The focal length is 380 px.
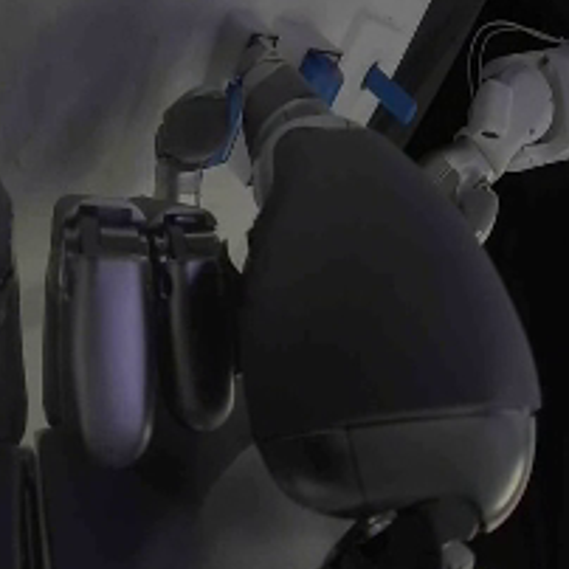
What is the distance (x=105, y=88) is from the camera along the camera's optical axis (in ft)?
0.35

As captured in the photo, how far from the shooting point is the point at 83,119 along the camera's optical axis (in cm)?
10.9

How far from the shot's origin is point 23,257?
4.99 inches

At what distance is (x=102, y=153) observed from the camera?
12.6cm

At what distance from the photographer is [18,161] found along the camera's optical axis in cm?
9.8

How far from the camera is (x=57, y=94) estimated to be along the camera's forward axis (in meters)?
0.10

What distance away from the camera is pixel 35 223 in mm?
120

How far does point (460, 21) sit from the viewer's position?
50.5 cm

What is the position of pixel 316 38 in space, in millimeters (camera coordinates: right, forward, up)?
(21, 193, 109)

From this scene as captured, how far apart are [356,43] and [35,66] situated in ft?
0.67

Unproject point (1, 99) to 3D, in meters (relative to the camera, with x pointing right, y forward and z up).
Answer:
(-0.079, 0.080, 0.038)

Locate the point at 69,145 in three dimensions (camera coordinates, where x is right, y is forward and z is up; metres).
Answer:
(-0.073, 0.111, 0.036)

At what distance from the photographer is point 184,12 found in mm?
113

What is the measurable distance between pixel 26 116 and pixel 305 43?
0.483 feet

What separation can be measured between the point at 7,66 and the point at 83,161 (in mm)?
47
